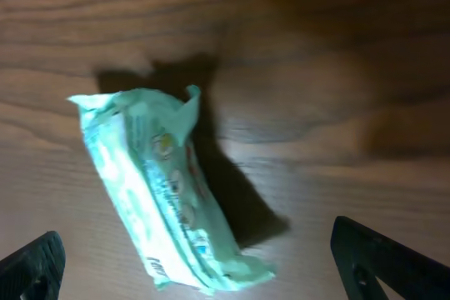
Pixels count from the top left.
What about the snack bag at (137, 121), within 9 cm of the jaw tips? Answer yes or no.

Yes

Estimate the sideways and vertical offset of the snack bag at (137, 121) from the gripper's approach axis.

Left by 2.2 cm, up by 3.5 cm

